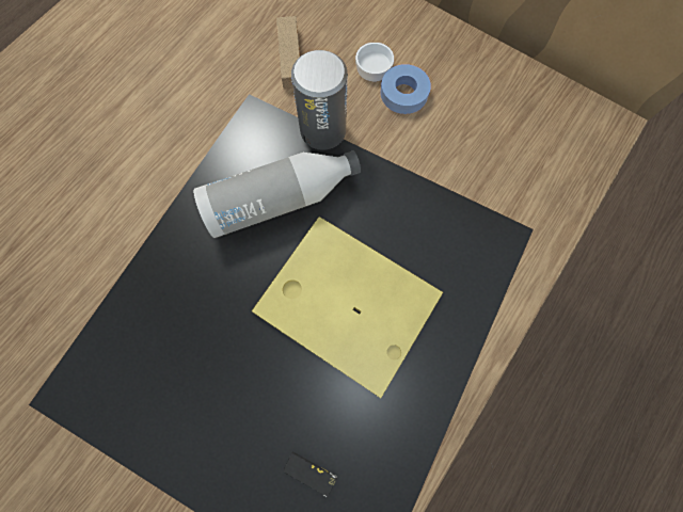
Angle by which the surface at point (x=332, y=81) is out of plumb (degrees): 88 deg
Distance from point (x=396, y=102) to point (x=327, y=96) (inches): 6 inches
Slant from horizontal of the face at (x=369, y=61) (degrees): 0 deg
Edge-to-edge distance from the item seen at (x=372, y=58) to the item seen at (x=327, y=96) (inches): 3 inches
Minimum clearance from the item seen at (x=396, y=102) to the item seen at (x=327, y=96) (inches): 3 inches
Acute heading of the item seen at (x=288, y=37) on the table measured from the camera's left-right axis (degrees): 84 deg
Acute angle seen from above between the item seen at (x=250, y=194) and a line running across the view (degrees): 21 deg
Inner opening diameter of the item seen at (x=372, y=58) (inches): 2 inches
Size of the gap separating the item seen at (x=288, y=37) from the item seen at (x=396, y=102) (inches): 5 inches
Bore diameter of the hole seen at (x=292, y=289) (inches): 1 inch
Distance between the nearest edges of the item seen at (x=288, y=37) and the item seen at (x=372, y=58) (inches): 3 inches
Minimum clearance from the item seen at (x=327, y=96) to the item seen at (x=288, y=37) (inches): 2 inches
